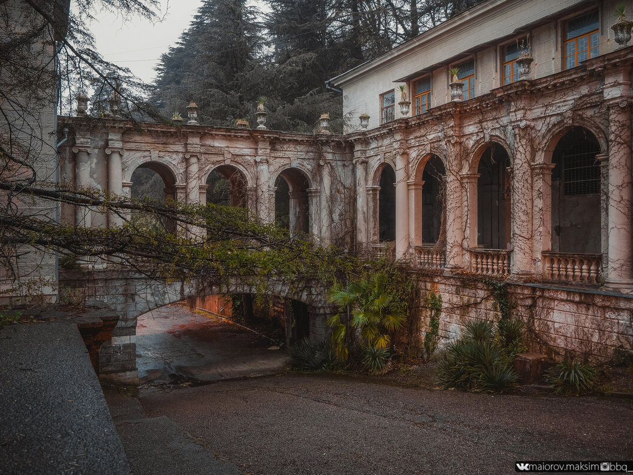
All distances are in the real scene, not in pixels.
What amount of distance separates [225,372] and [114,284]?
5107 millimetres

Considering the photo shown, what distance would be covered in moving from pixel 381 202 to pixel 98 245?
66.1ft

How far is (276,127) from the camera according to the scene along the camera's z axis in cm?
2510

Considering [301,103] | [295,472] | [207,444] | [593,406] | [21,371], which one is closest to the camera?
[21,371]

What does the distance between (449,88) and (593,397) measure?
1178 cm

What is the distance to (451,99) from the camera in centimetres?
1727

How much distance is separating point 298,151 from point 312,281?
17.0 feet

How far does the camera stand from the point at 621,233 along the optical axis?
36.3 feet

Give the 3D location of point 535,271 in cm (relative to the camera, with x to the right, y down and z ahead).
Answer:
(574, 90, 1297)

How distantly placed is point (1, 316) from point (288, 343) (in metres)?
15.4

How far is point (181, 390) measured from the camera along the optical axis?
14.7m

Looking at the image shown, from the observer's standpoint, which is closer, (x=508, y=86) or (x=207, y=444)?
(x=207, y=444)

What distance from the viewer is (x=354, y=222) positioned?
19.8m

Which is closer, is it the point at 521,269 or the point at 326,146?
the point at 521,269

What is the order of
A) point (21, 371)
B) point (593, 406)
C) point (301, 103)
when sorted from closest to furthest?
point (21, 371), point (593, 406), point (301, 103)

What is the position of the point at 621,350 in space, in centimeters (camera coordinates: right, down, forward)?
(657, 244, 1069)

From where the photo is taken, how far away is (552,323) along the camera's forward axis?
1220 cm

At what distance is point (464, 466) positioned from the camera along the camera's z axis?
633 cm

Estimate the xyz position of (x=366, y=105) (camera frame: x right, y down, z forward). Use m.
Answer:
(2.19, -5.83, 21.74)

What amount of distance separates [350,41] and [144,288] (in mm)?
20168

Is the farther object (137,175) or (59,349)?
(137,175)

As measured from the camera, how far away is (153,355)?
19.3 meters

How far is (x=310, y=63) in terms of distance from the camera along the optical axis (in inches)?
1046
